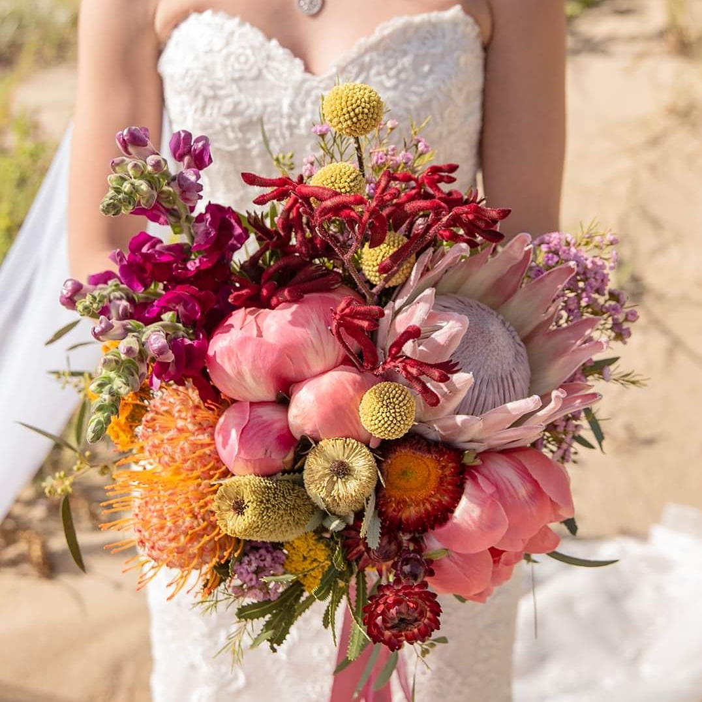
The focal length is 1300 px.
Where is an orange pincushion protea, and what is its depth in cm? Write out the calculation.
Location: (173, 492)
Edge pixels: (171, 595), (173, 387)
Apparent size = sqrt((173 - 171)^2 + (595 - 387)^2) = 208 px
Physical size: about 13.6 cm
Distance = focal length * physical size / apparent size = 1300 * 13.6 / 208 = 85.0 cm
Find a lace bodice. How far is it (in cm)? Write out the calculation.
Location: (288, 94)
Edge pixels: (167, 100), (481, 77)
Apparent size = sqrt((481 - 167)^2 + (100 - 77)^2) = 315 px
Physical size: about 28.1 cm
Distance = focal length * physical size / apparent size = 1300 * 28.1 / 315 = 116.0 cm
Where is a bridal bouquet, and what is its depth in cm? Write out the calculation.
Location: (342, 382)
Edge pixels: (68, 282), (570, 492)
Apparent size = sqrt((570 - 68)^2 + (492 - 282)^2) = 544 px
Physical size: about 34.2 cm
Distance = focal length * physical size / apparent size = 1300 * 34.2 / 544 = 81.7 cm
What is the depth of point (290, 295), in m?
0.81
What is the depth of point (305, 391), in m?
0.80
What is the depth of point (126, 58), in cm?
117.1
